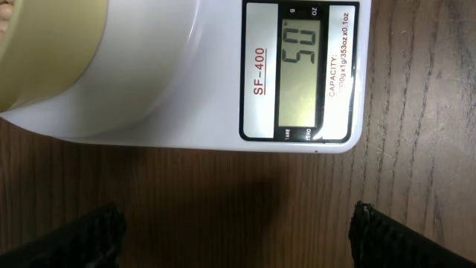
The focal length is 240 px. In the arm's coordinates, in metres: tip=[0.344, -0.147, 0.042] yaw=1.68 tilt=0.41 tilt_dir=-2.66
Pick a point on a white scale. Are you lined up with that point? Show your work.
White scale: pixel (217, 74)
Going straight down, the gripper lands at: (250, 183)
Error right in the image ≈ -0.015 m
Error up in the image ≈ 0.061 m
Image right, in the arm's axes = (cos(yaw), sin(yaw)) = (cos(1.68), sin(1.68)) = (-0.109, 0.994)
Image up, in the arm's axes = (-sin(yaw), cos(yaw)) = (-0.994, -0.109)
Move = error right × image right + error up × image up = -0.015 × (-0.109, 0.994) + 0.061 × (-0.994, -0.109) = (-0.059, -0.022) m
New position = tip + move = (0.344, -0.147) + (-0.059, -0.022) = (0.285, -0.169) m
Distance to move = √((-0.059)² + (-0.022)²) = 0.063 m
Lined up (within 0.02 m)? 0.063 ≥ 0.02, so no
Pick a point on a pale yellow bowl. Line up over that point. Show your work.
Pale yellow bowl: pixel (50, 43)
Going straight down, the gripper lands at: (250, 183)
Error right in the image ≈ -0.059 m
Error up in the image ≈ 0.064 m
Image right, in the arm's axes = (cos(yaw), sin(yaw)) = (cos(1.68), sin(1.68)) = (-0.109, 0.994)
Image up, in the arm's axes = (-sin(yaw), cos(yaw)) = (-0.994, -0.109)
Move = error right × image right + error up × image up = -0.059 × (-0.109, 0.994) + 0.064 × (-0.994, -0.109) = (-0.057, -0.066) m
New position = tip + move = (0.344, -0.147) + (-0.057, -0.066) = (0.287, -0.213) m
Distance to move = √((-0.057)² + (-0.066)²) = 0.087 m
Lined up to begin with (within 0.02 m)? 0.087 ≥ 0.02, so no
